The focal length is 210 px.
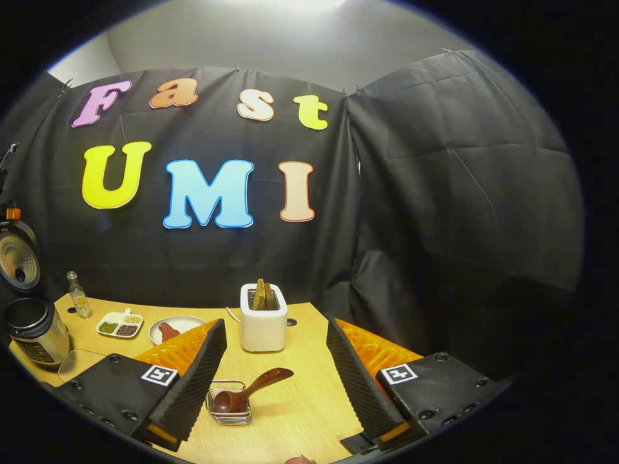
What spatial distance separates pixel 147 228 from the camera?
606mm

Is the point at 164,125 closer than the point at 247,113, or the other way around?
the point at 164,125

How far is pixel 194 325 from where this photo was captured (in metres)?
0.545

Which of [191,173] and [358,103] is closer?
[191,173]

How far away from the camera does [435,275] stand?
63.6 centimetres

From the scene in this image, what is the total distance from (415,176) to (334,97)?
0.774 metres

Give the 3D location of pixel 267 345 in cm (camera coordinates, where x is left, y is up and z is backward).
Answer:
(10.3, -35.2, -47.7)

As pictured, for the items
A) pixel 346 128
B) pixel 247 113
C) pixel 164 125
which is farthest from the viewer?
pixel 346 128

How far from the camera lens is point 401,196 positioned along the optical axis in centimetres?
77.8

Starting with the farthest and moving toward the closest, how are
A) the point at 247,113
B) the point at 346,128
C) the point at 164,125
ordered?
the point at 346,128, the point at 247,113, the point at 164,125

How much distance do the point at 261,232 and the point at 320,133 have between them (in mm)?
644

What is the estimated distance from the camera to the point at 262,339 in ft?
1.541

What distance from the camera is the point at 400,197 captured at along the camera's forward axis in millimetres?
783

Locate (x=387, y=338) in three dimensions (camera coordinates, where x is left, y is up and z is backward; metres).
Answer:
(-0.362, -0.510, -0.738)

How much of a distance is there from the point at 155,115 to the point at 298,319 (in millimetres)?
1118

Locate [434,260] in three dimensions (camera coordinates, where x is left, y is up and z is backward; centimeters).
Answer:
(-46.3, -11.2, -64.7)

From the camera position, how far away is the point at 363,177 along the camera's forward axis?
0.971 meters

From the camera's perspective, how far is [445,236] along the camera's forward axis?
1.990 ft

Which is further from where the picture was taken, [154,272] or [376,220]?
[376,220]

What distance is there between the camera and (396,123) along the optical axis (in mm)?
765

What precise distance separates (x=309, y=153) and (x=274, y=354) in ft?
3.048

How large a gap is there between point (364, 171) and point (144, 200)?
995mm

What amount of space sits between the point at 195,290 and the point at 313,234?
0.593 meters
